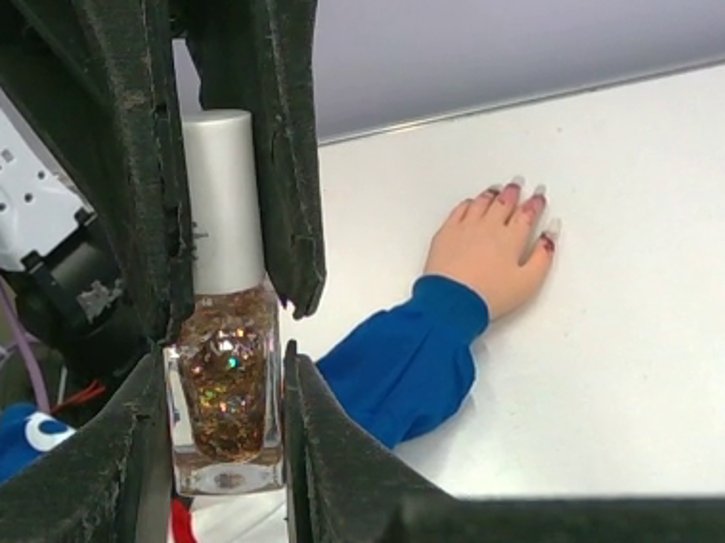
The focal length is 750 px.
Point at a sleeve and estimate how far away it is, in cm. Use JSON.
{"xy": [400, 373], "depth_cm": 47.8}
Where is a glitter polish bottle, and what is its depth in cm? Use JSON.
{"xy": [222, 364], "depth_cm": 12.5}
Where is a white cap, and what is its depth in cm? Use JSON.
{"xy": [217, 138], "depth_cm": 11.6}
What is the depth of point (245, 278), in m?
0.124
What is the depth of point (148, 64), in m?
0.110
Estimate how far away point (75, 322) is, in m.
0.519
